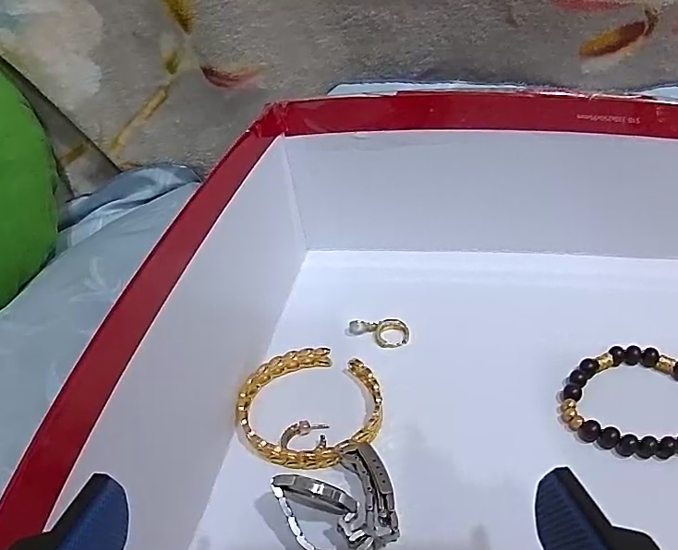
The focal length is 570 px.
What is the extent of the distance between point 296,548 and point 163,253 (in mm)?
111

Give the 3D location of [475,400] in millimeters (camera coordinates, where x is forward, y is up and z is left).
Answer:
(221, -50, -55)

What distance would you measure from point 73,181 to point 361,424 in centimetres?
34.2

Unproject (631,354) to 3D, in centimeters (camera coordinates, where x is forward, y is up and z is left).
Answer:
(22.0, -3.2, -12.6)

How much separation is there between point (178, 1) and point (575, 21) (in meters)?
0.253

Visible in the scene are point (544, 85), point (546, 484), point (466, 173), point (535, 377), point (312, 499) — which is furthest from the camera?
point (544, 85)

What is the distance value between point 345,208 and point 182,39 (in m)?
0.177

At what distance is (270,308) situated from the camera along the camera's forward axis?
0.872ft

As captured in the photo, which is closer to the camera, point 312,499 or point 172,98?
point 312,499

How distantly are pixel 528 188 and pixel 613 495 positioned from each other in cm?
15.0

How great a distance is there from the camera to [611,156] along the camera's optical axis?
0.808 feet

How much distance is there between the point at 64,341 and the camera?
0.282 metres

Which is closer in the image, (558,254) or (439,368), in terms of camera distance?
(439,368)

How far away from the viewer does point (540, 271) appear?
0.901ft

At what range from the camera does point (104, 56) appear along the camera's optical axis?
0.365 metres

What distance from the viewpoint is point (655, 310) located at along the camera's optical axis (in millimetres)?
242

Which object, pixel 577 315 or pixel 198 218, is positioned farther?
pixel 577 315

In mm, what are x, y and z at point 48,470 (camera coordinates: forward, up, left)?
(120, -47, 71)

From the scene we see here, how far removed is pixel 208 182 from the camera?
220mm

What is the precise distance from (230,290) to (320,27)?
0.676 ft

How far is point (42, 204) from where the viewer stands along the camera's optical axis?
0.373 metres

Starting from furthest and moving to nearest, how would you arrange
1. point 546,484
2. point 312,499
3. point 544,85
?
point 544,85 → point 312,499 → point 546,484

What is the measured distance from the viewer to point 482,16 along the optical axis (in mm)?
325
